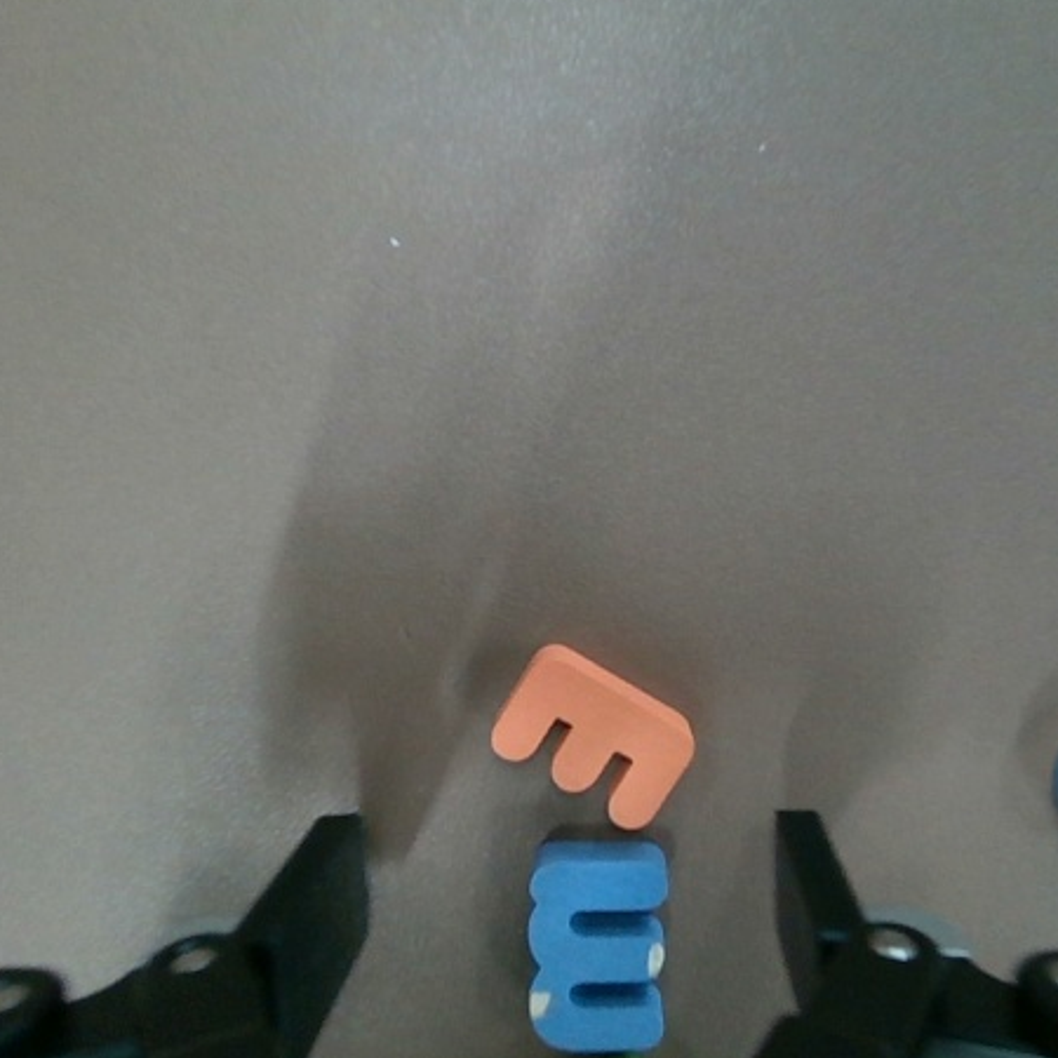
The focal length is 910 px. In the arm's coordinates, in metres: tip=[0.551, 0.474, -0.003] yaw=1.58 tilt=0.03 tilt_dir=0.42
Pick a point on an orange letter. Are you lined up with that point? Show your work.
Orange letter: at (593, 732)
Spot straight below the gripper: (569, 845)
Gap right in the picture ~ 0.005 m
Gap up in the picture ~ 0.025 m
Picture right, in the arm's axes = (cos(yaw), sin(yaw)) = (cos(1.58), sin(1.58)) = (-0.009, 1.000)
Picture up, in the arm's axes = (-sin(yaw), cos(yaw)) = (-1.000, -0.009)
Move = gap right * picture right + gap up * picture up = 0.005 * (-0.009, 1.000) + 0.025 * (-1.000, -0.009) = (-0.025, 0.005) m
Goal = tip + move = (0.551, 0.474) + (-0.025, 0.005) = (0.526, 0.479) m
Length of the move = sqrt((-0.025)**2 + 0.005**2) = 0.025 m
Lined up (within 0.02 m)? 0.025 >= 0.02, so no
